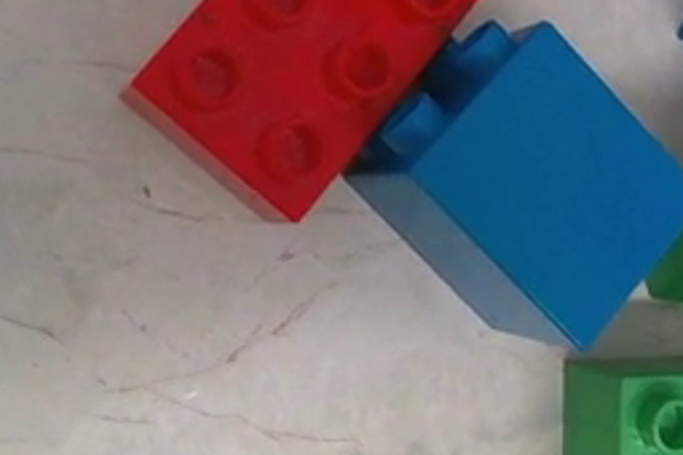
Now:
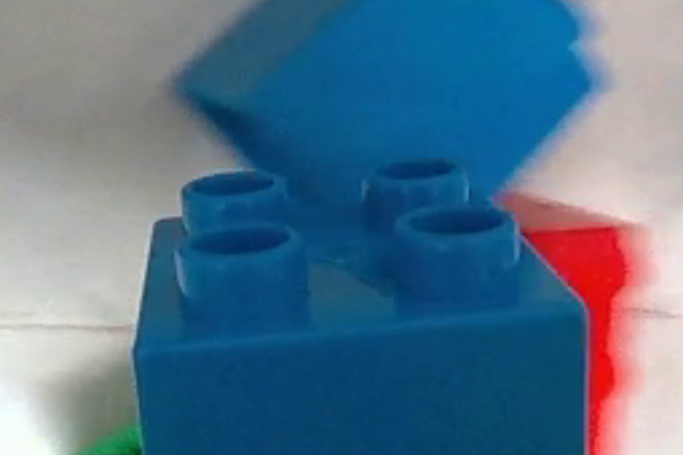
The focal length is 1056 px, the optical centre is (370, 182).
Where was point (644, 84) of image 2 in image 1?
out of view
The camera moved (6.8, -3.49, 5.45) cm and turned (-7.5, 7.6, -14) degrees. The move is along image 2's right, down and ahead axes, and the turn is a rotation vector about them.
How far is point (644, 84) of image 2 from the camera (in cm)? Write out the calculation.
In image 1: out of view, so can't triangulate
Depth by eye ≈ 17.8 cm
